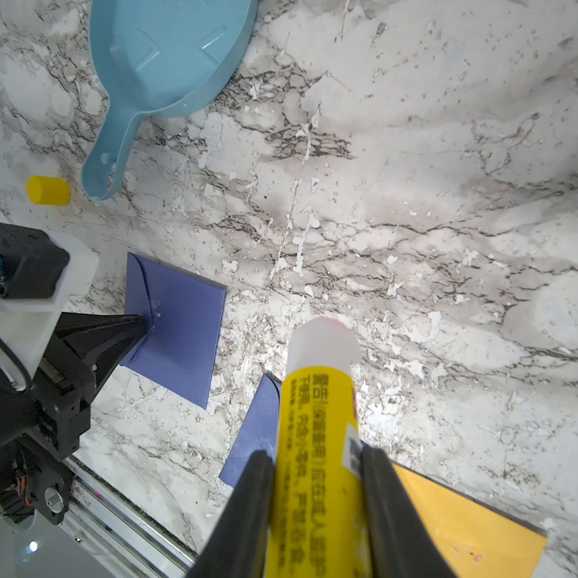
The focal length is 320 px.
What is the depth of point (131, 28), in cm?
27.3
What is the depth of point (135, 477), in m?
0.343
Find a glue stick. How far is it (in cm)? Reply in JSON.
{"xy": [318, 528], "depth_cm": 6.3}
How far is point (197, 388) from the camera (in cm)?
29.8
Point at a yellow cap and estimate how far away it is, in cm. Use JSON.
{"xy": [48, 191], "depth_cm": 31.1}
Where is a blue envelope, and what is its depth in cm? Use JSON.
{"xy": [177, 299], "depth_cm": 29.5}
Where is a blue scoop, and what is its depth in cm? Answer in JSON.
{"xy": [167, 46], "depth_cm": 26.5}
